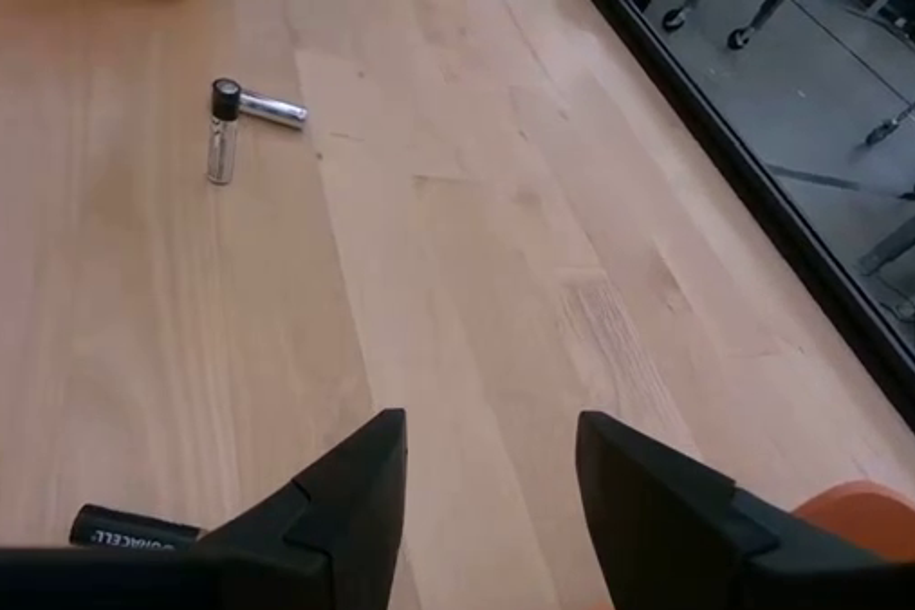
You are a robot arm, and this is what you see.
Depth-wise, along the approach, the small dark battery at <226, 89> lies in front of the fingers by 0.122 meters.
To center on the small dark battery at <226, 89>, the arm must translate left.
